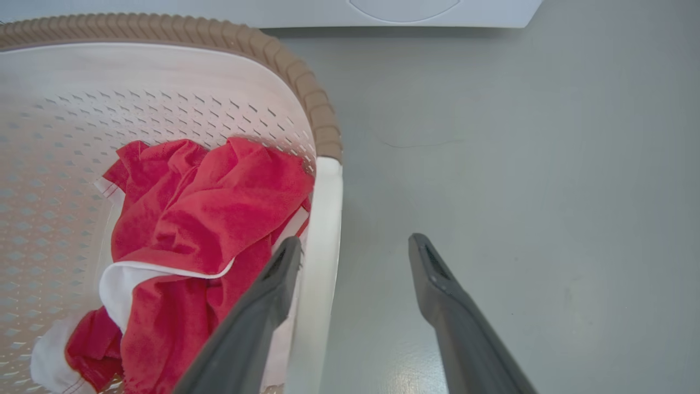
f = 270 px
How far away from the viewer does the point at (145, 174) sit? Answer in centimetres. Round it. Approx. 24 centimetres
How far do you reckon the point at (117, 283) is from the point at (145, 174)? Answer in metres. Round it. Approx. 0.12 metres
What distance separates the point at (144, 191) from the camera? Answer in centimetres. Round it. Approx. 24 centimetres
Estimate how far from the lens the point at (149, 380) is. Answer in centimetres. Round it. Approx. 16 centimetres
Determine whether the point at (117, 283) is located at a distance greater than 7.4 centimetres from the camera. Yes
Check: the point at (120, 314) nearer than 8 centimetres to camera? No
